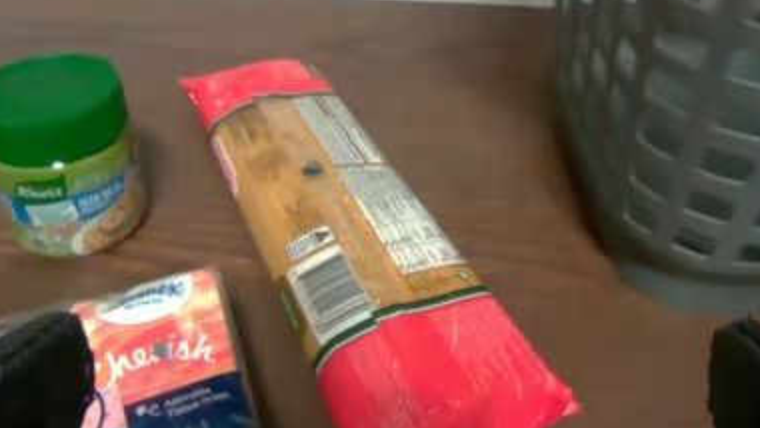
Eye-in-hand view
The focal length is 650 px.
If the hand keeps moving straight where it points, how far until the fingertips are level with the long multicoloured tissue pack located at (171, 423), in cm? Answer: About 6.8 centimeters
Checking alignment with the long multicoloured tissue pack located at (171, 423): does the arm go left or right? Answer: Left
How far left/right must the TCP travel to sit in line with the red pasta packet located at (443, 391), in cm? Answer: 1.6 centimeters to the right
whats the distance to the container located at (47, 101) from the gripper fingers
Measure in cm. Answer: About 25.5 centimeters
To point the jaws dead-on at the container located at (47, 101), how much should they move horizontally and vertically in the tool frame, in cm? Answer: 15.9 centimeters to the left, then 4.7 centimeters down
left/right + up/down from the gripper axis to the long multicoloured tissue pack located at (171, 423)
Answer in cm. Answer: 7.1 centimeters to the left, then 10.1 centimeters down
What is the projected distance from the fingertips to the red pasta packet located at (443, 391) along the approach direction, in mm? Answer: About 100 millimeters
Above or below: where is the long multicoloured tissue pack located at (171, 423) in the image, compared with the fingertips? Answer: Below
